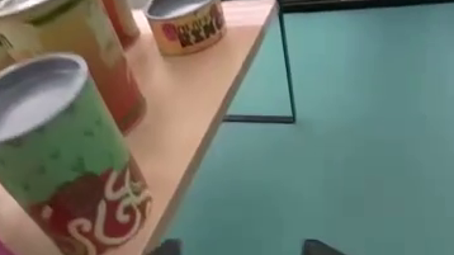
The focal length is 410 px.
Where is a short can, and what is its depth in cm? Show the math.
Pixel: (183, 10)
Endpoints: (153, 29), (220, 7)
Size in pixels = sqrt((220 - 153)**2 + (29 - 7)**2) = 71 px
Real size ~ 5.7 cm
Distance from the camera = focal length * real size / size in pixels = 410 * 5.7 / 71 = 32.9 cm
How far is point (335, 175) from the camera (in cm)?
40.2
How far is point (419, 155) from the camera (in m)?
0.39
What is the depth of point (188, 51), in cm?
33.6
